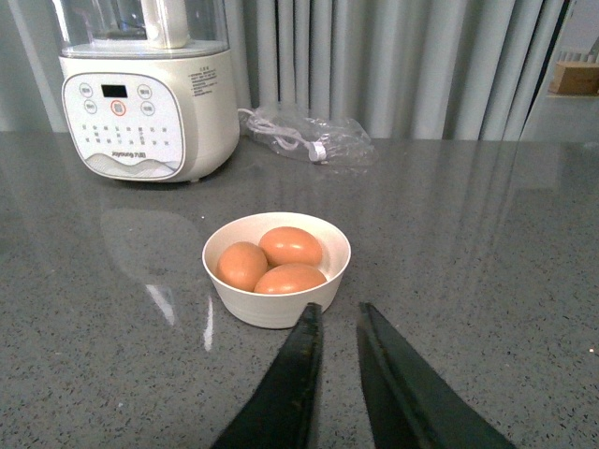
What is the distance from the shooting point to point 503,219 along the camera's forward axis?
1.465ft

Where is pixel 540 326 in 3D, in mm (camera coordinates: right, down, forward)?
(190, 77, 293)

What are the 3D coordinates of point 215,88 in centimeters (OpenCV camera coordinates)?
(-11.0, -18.4, 48.4)

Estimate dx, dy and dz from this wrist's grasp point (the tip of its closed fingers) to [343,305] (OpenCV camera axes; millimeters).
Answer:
(29, 42, 214)

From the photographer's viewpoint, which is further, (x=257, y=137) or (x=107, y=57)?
(x=257, y=137)

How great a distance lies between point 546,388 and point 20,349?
0.369m

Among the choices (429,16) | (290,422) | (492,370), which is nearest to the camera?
(290,422)

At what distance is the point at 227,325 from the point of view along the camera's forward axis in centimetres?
29.4

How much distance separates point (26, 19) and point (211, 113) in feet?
1.489

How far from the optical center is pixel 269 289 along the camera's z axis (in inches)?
10.74

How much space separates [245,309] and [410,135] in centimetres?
59.6

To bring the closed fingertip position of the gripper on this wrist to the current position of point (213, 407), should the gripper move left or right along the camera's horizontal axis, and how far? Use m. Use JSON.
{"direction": "left", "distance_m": 0.062}

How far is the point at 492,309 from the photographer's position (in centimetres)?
31.0

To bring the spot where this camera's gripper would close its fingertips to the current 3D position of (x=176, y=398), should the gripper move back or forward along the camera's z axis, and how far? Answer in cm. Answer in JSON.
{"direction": "forward", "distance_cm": 13.6}

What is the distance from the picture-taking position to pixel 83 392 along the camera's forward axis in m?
0.240

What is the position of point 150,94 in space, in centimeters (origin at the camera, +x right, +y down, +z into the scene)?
(-17.4, -15.6, 43.0)

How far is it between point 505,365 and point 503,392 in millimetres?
25

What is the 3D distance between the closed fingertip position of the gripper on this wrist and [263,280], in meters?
0.186

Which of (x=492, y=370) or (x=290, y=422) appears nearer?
(x=290, y=422)

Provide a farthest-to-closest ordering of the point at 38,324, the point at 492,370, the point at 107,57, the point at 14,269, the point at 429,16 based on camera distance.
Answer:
the point at 429,16
the point at 107,57
the point at 14,269
the point at 38,324
the point at 492,370

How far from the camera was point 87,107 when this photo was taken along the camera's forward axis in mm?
447

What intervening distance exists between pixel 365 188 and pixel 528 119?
1.376ft

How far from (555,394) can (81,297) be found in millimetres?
367

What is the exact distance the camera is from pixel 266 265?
310 mm

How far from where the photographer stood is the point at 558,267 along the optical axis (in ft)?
1.187

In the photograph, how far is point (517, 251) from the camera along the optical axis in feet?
1.267

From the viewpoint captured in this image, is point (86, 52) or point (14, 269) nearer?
point (14, 269)
